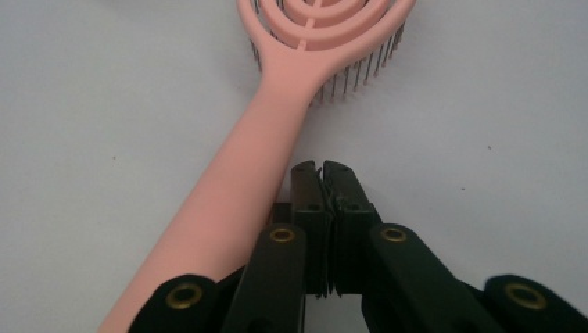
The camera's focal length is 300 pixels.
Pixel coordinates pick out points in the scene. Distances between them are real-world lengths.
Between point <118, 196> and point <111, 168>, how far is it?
1.3 cm
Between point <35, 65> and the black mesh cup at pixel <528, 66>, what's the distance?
not in the image
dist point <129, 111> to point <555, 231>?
18.4 cm
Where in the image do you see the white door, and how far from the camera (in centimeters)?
not visible
